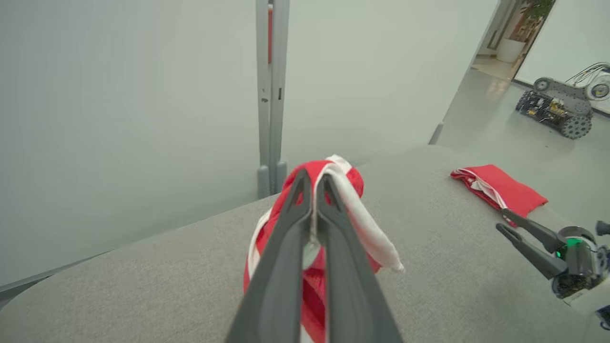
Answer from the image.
- How far does the camera sit from the surface at [498, 40], in mm?
= 3903
- How far does the camera sit from the surface at [329, 80], in mm?
= 724
- How far does the camera sit from the surface at [254, 199], in mm?
= 848
- How far does the camera sit from the surface at [552, 81], in mm?
= 1894
- How far does the camera sit from the surface at [415, 13], in mm?
= 744
- How far does the camera sit from the surface at [508, 318], in mm?
= 340
- Range to the surface at [118, 318], in mm?
= 294
